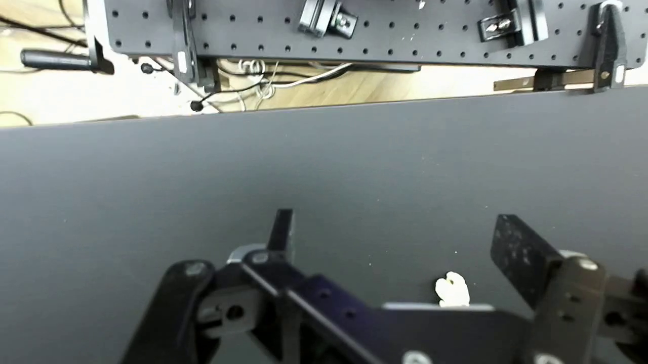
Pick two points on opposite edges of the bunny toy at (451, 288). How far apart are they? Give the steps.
True span ≈ 4.8 cm
Edge pixels: (435, 290), (468, 287)
Apparent span = sqrt((468 - 435)^2 + (290 - 287)^2) = 33 px
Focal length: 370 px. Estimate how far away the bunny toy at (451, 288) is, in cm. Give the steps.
Distance from the camera = focal length * true span / apparent span = 370 * 4.8 / 33 = 53.8 cm
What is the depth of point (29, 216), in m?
0.446
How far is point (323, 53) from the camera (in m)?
0.435
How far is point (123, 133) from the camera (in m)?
0.437
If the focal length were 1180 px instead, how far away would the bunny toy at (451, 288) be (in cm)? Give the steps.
Distance from the camera = focal length * true span / apparent span = 1180 * 4.8 / 33 = 171.6 cm
